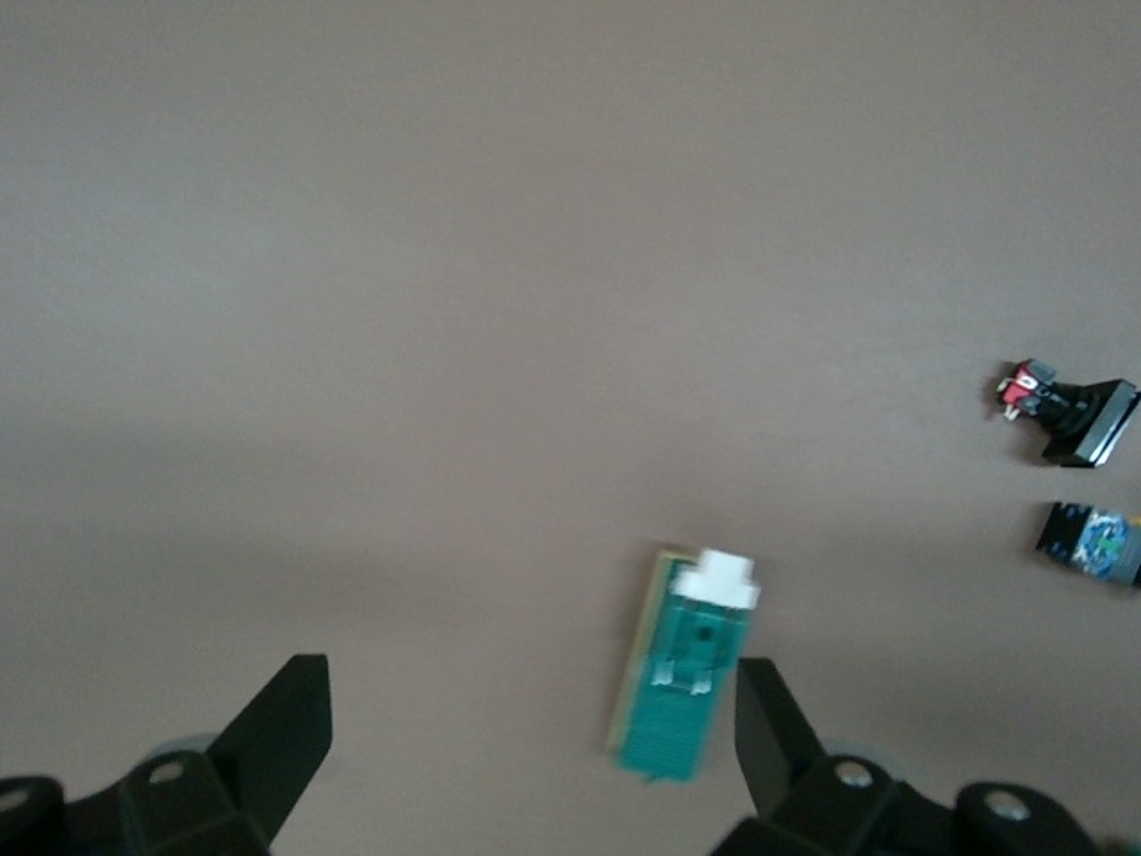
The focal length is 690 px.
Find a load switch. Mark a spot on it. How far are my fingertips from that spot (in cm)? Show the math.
Where the fingertips would meet: at (532, 696), depth ≈ 16.4 cm
Load switch: at (687, 689), depth ≈ 36.6 cm
Forward = object depth - fingertip depth = 36.6 - 16.4 = 20.2 cm
Right of the fingertips ≈ 6.9 cm
Down from the fingertips ≈ 7.3 cm
Total distance = √(forward² + right² + down²) = √(20.2² + 6.9² + 7.3²) = 22.6 cm
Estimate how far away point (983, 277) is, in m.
0.397
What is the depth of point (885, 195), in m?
0.393
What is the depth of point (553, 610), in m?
0.394
